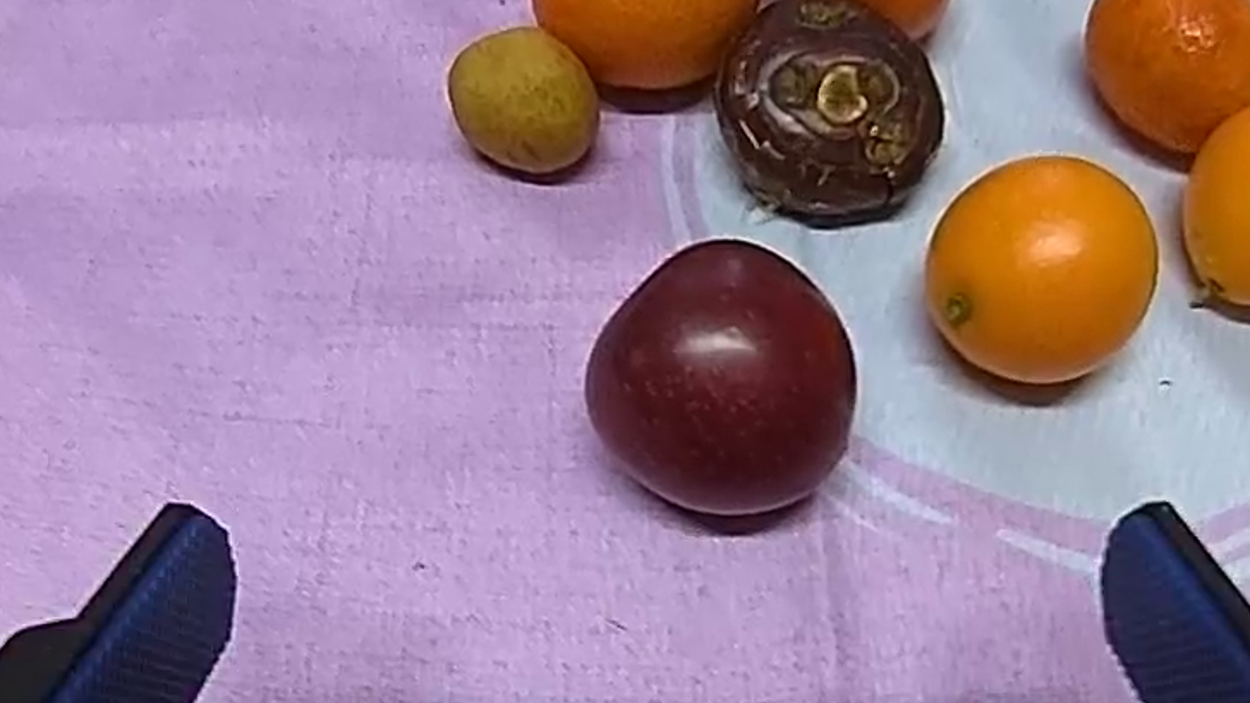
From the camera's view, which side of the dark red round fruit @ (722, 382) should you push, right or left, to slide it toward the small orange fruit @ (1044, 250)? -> Left.
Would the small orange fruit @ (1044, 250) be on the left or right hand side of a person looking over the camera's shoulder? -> Right.
